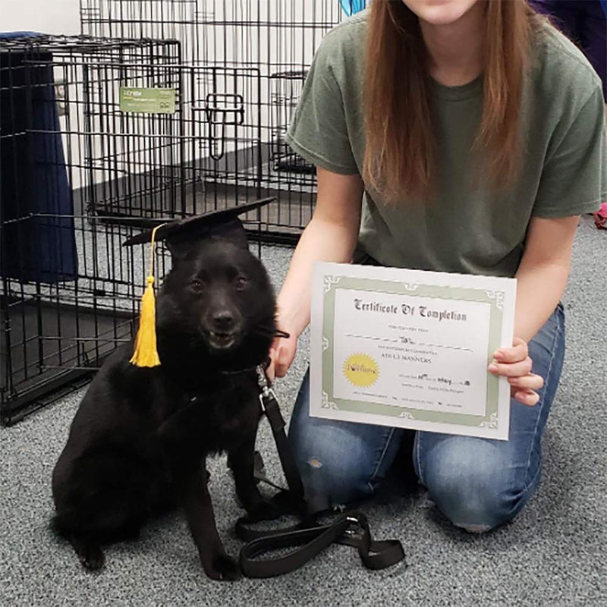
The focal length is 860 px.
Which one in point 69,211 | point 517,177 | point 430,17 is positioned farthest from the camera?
point 69,211

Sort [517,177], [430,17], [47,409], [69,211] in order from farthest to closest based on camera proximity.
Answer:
1. [69,211]
2. [47,409]
3. [517,177]
4. [430,17]

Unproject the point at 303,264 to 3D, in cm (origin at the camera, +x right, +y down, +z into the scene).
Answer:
(0, -7, 153)

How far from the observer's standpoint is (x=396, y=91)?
4.41 feet

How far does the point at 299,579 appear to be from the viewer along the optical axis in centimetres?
135

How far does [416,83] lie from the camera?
53.1 inches

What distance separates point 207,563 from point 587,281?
82.7 inches

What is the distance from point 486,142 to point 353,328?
364 millimetres

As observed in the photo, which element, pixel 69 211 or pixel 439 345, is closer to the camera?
pixel 439 345

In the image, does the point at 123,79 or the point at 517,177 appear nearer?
the point at 517,177

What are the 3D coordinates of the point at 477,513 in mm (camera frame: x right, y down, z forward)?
(291, 351, 1437)

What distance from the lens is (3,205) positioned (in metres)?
2.05

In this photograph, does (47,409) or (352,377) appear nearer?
(352,377)

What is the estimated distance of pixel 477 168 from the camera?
1.41 metres

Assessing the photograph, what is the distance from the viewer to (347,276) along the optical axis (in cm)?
139

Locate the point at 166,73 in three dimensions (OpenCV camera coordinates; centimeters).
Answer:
(-42, -71, 265)

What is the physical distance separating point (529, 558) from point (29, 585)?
2.64 ft

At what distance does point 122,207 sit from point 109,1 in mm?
1266

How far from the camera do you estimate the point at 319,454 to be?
152 cm

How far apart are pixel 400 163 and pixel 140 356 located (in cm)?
52

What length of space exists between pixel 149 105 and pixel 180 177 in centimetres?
51

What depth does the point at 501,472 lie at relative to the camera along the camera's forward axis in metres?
1.44

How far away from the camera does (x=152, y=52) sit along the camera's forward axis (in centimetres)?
259
